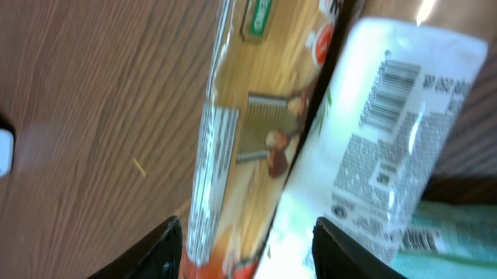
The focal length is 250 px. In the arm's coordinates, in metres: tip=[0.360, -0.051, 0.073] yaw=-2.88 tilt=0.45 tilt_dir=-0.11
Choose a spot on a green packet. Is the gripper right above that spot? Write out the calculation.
Green packet: pixel (447, 250)
Spot straight below the gripper: (286, 176)
Gap right in the image: about 0.079 m
Gap up in the image: about -0.023 m
Image right, in the arm's axes = (cos(yaw), sin(yaw)) = (cos(-2.88), sin(-2.88)) = (-0.966, -0.259)
Image up, in the arm's axes = (-sin(yaw), cos(yaw)) = (0.259, -0.966)
Move = gap right * image right + gap up * image up = 0.079 * (-0.966, -0.259) + (-0.023) * (0.259, -0.966) = (-0.082, 0.002) m
Goal = tip + move = (0.360, -0.051) + (-0.082, 0.002) = (0.278, -0.049) m
Length of the move = sqrt((-0.082)^2 + 0.002^2) = 0.082 m
Lined up (within 0.02 m)? 0.082 >= 0.02, so no
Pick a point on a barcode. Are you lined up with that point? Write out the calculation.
Barcode: pixel (385, 105)
Spot straight below the gripper: (286, 176)
Gap right in the image: about 0.043 m
Gap up in the image: about 0.044 m
Image right, in the arm's axes = (cos(yaw), sin(yaw)) = (cos(-2.88), sin(-2.88)) = (-0.966, -0.259)
Image up, in the arm's axes = (-sin(yaw), cos(yaw)) = (0.259, -0.966)
Move = gap right * image right + gap up * image up = 0.043 * (-0.966, -0.259) + 0.044 * (0.259, -0.966) = (-0.030, -0.054) m
Goal = tip + move = (0.360, -0.051) + (-0.030, -0.054) = (0.330, -0.105) m
Length of the move = sqrt((-0.030)^2 + (-0.054)^2) = 0.062 m
Lined up (within 0.02 m)? 0.062 >= 0.02, so no
